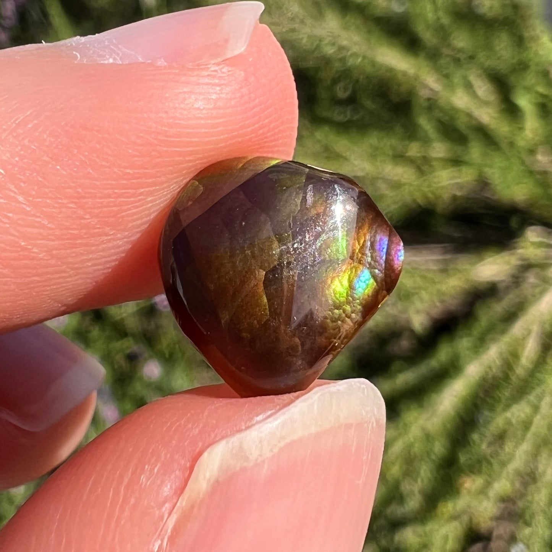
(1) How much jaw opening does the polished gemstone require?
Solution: 1.1 centimeters
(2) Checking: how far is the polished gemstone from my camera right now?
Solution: 4.4 centimeters
